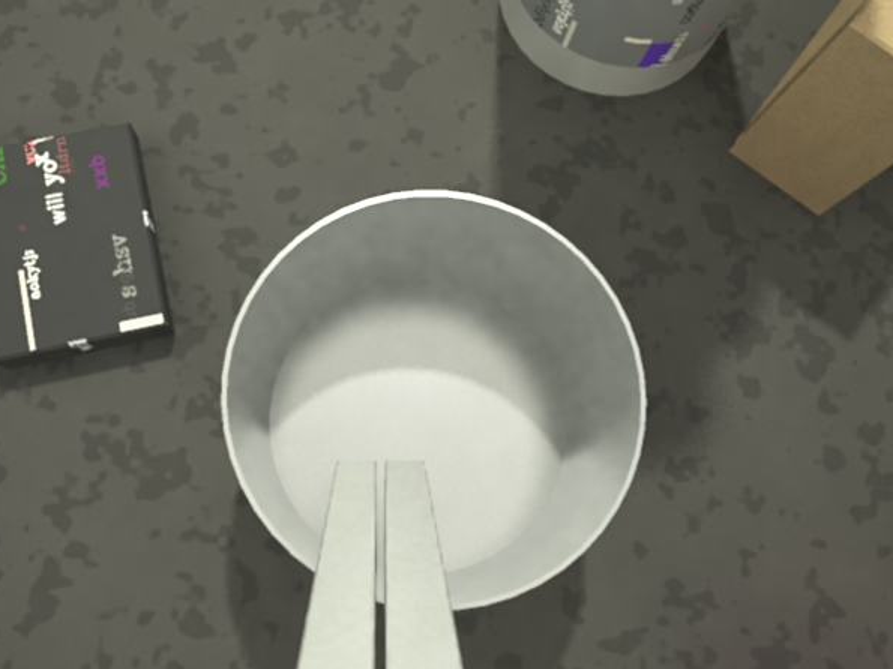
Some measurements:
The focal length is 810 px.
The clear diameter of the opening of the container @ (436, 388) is 85 millimetres.
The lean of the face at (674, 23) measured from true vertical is 0°.
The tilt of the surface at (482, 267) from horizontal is 82°.
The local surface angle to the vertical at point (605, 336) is 1°.
